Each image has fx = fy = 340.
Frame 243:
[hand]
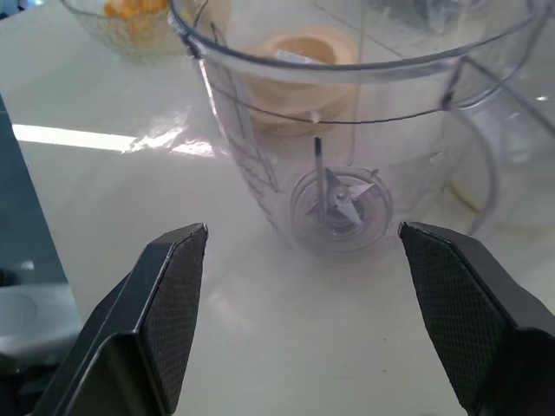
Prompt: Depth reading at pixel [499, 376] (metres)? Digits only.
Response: 0.060

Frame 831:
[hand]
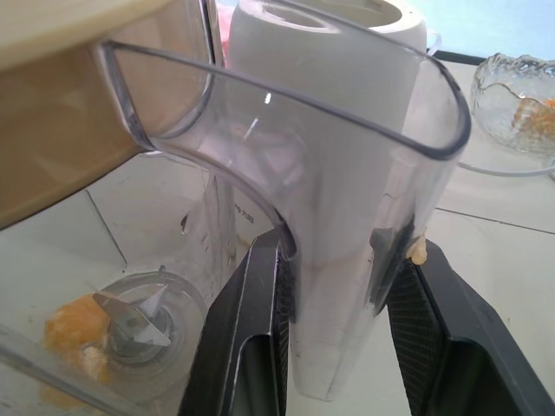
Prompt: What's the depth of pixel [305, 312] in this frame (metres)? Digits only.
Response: 0.080

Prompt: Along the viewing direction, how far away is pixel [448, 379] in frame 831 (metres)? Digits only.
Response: 0.061

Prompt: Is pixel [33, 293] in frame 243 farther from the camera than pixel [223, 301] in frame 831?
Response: Yes

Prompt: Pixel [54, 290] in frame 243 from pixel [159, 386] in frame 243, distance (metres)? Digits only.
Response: 0.430

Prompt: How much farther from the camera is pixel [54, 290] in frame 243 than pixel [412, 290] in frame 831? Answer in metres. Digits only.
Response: 0.341

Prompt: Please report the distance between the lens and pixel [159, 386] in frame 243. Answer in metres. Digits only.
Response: 0.062

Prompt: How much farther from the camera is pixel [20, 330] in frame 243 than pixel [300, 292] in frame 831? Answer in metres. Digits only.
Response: 0.279

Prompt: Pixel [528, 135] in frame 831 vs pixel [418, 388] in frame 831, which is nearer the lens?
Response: pixel [418, 388] in frame 831

